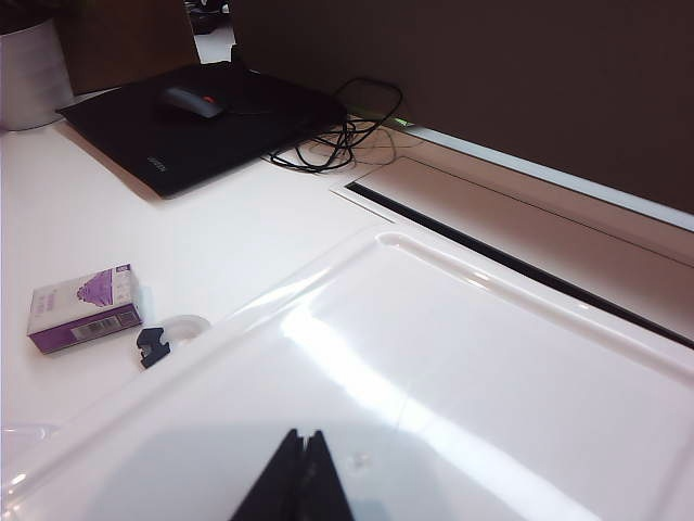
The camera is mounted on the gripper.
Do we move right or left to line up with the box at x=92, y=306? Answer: left
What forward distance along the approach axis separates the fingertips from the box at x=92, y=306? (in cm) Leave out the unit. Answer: 22.7
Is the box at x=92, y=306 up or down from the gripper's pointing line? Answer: down
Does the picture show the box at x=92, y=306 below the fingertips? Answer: no
